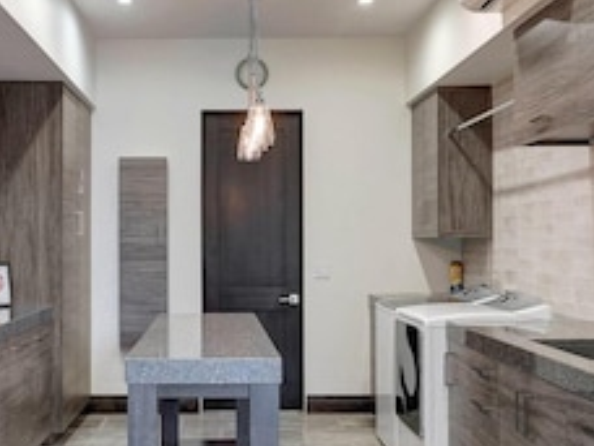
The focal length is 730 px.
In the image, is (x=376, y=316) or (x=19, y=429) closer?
(x=19, y=429)

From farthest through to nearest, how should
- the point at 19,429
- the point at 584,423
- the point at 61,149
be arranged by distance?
the point at 61,149
the point at 19,429
the point at 584,423

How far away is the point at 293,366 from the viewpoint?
5.71 metres

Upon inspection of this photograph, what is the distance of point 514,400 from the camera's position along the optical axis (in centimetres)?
294

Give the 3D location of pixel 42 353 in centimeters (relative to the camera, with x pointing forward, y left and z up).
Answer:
(432, 157, -80)

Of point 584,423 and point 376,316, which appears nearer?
point 584,423

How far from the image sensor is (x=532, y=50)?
3.43m

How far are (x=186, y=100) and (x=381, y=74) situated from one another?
1536mm

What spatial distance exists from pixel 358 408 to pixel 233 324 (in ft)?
8.85

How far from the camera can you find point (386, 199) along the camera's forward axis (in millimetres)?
5794

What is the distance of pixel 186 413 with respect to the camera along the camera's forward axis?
5457mm

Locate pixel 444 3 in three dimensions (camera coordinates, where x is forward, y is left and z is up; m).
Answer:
(4.72, -0.89, 1.36)

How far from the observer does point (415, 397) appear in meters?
3.99

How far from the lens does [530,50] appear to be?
3.46 meters

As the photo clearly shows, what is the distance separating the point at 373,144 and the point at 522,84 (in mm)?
2333

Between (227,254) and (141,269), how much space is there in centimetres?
68

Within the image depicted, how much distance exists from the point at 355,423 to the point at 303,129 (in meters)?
2.27

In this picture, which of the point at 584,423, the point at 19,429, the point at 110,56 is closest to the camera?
the point at 584,423

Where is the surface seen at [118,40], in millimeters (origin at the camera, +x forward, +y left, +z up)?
(5635, 1416, 1420)

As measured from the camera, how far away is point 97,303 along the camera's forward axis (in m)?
5.53

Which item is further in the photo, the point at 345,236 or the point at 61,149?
the point at 345,236

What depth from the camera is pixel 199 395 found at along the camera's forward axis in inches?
97.7

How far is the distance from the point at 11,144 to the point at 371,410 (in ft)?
10.9
